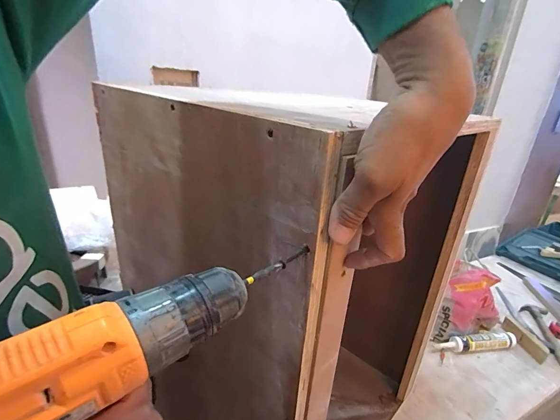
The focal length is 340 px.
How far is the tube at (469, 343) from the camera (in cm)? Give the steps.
Opposite edges: (432, 347), (517, 339)
Real size ≈ 26.6 cm
Apparent size = √((517 − 432)² + (347 − 339)²) = 85 px
Depth = focal length × real size / apparent size = 340 × 26.6 / 85 = 106.4 cm
